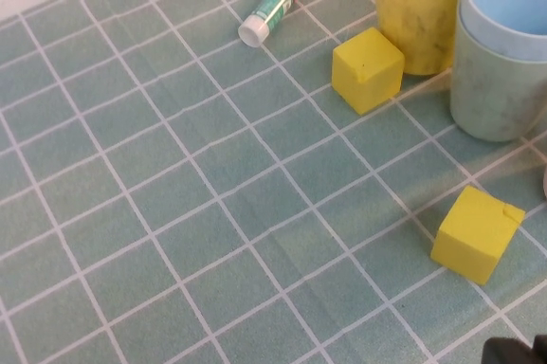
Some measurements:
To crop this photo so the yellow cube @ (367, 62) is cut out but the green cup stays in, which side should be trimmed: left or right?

Left.

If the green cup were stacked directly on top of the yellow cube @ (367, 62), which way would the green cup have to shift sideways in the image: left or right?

Left.

